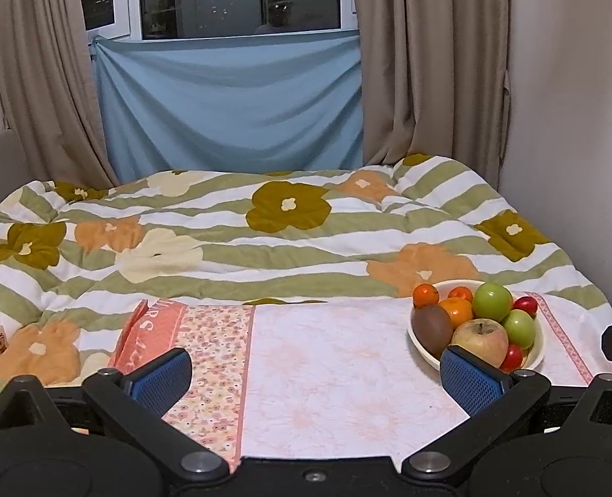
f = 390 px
Estimate depth: pixel <215, 341>. In meters, please.
Answer:
0.515 meters
Locate a floral tablecloth and estimate the distance from the camera (meters). Don't guess: give not visible if it isn't shown.
Answer:
<338, 370>, 0.466 meters
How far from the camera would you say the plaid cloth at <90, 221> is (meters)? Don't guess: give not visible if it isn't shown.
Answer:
not visible
